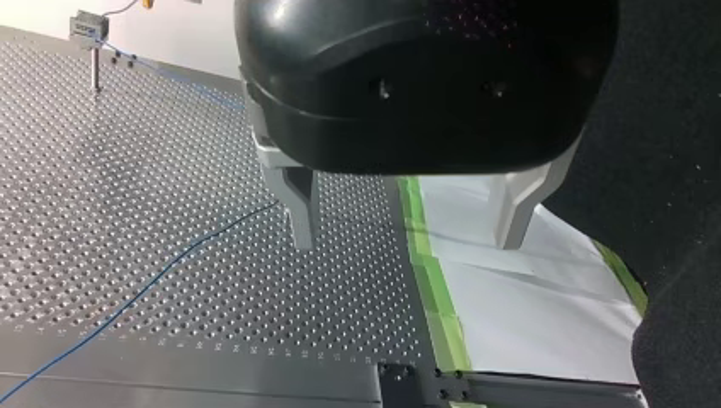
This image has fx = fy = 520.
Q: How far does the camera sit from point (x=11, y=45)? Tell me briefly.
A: Measured from the camera, point (x=11, y=45) is 91.5 centimeters away.
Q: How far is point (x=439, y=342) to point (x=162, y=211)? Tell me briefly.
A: The distance separating point (x=439, y=342) and point (x=162, y=211) is roughly 42.2 centimeters.
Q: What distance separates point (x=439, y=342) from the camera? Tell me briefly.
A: The z-distance from the camera to point (x=439, y=342) is 69.5 centimeters.
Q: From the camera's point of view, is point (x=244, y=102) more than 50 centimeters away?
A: yes
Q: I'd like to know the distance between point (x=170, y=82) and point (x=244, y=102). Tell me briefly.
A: The vector from point (x=170, y=82) to point (x=244, y=102) has a length of 13.9 centimeters.
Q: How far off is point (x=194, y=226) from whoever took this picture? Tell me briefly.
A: Measured from the camera, point (x=194, y=226) is 71.7 centimeters away.
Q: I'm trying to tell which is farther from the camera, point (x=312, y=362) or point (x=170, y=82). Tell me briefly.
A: Of the pair point (x=312, y=362) and point (x=170, y=82), the one farther out is point (x=170, y=82).
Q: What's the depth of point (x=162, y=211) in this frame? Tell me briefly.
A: Point (x=162, y=211) lies at roughly 72.0 centimeters from the camera.
